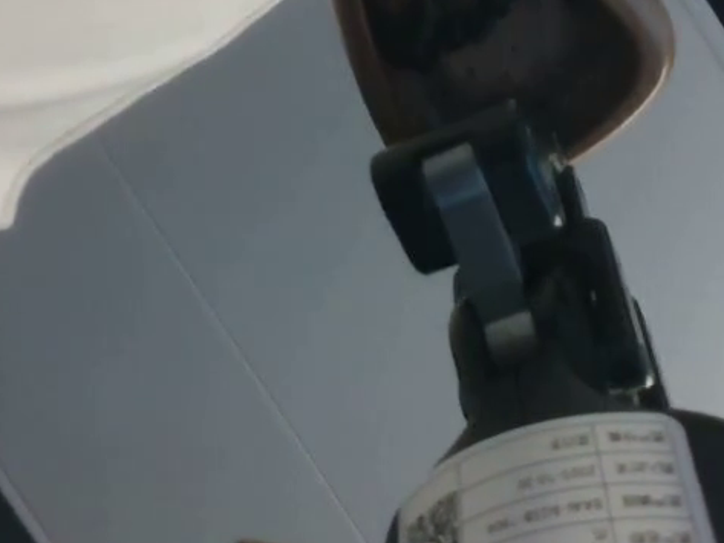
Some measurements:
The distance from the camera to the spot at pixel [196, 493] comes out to 1.4 metres.
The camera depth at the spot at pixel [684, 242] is 1.4 metres.
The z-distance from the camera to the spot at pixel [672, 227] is 1.4 metres.
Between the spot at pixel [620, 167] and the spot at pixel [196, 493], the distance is 0.8 metres.
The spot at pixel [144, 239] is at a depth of 1.4 metres.
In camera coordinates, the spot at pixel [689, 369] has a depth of 1.4 metres.
